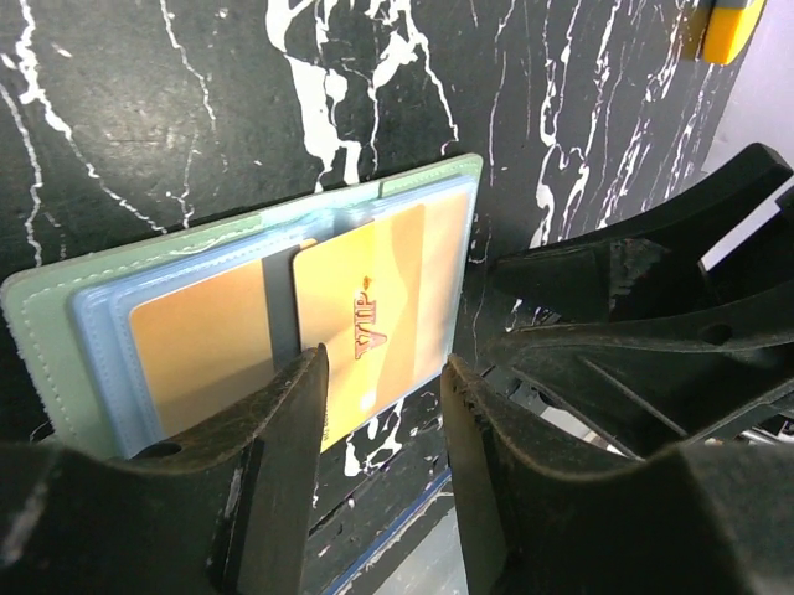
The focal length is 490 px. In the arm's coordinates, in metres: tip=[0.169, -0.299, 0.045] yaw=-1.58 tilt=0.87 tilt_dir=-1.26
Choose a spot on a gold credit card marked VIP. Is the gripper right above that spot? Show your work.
Gold credit card marked VIP: pixel (372, 310)
Spot straight below the gripper: (334, 332)
Error right in the image: about 0.018 m
Error up in the image: about 0.000 m
Image right, in the arm's axes = (cos(yaw), sin(yaw)) = (cos(-1.58), sin(-1.58)) = (-0.009, -1.000)
Image up, in the arm's axes = (-sin(yaw), cos(yaw)) = (1.000, -0.009)
Move = error right * image right + error up * image up = 0.018 * (-0.009, -1.000) + 0.000 * (1.000, -0.009) = (0.000, -0.018) m
Goal = tip + move = (0.169, -0.299) + (0.000, -0.018) = (0.169, -0.317) m
Distance to move = sqrt(0.000^2 + (-0.018)^2) = 0.018 m
Lined up (within 0.02 m)? 0.018 < 0.02, so yes
